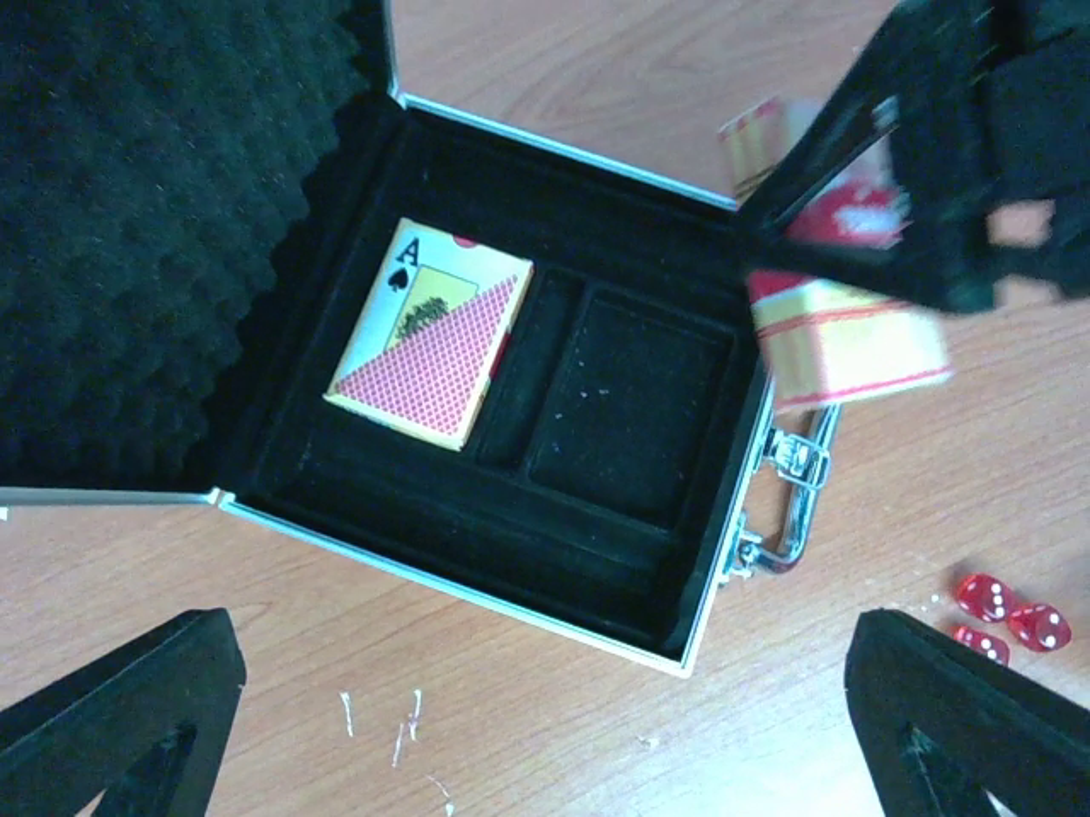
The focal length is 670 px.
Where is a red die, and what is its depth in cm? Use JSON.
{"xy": [1039, 625], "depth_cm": 28.1}
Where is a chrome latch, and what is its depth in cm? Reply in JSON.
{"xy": [801, 458], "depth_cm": 29.0}
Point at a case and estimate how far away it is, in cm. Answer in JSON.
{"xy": [585, 518], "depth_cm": 28.8}
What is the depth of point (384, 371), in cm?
28.9
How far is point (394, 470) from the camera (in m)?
0.301
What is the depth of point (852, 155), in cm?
16.7
